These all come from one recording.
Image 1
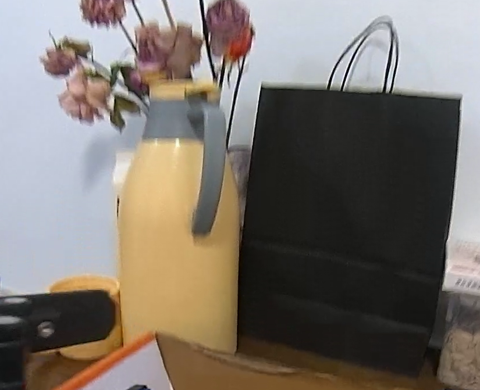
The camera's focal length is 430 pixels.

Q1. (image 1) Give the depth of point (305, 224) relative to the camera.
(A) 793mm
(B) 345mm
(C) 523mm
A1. C

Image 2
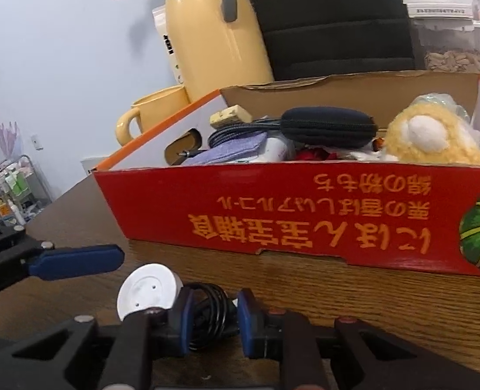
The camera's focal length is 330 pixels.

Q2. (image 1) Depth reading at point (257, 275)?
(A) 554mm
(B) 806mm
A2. A

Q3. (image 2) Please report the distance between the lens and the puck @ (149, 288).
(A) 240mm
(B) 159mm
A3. B

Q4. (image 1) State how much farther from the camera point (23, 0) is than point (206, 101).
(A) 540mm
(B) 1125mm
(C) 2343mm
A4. A

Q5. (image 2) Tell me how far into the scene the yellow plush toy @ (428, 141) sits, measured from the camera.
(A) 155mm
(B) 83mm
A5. A

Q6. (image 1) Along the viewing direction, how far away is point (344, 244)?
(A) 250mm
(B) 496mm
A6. B

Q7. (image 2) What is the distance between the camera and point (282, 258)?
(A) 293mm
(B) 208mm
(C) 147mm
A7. B

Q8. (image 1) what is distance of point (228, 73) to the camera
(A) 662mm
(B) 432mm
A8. B

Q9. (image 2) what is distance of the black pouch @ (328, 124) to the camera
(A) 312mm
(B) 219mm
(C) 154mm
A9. B

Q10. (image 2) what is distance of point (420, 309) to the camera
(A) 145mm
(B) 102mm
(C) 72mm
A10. A

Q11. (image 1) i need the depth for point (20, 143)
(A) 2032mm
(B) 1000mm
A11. B

